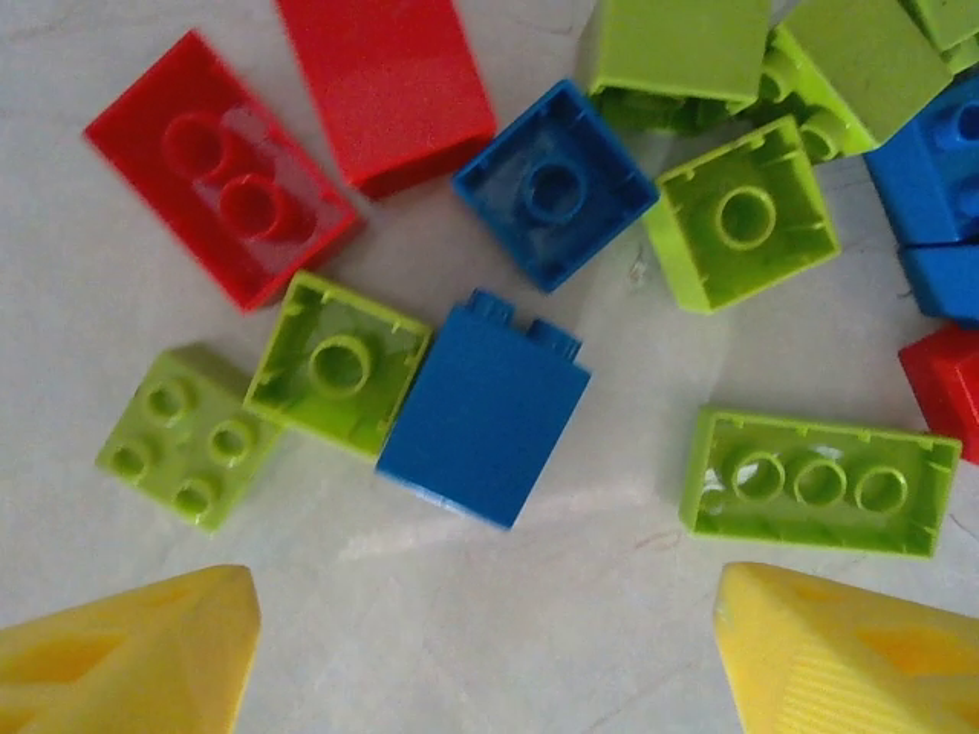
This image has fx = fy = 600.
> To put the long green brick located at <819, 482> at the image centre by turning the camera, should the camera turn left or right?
right
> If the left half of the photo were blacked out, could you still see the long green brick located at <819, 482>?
yes
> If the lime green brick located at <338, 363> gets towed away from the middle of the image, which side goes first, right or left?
left
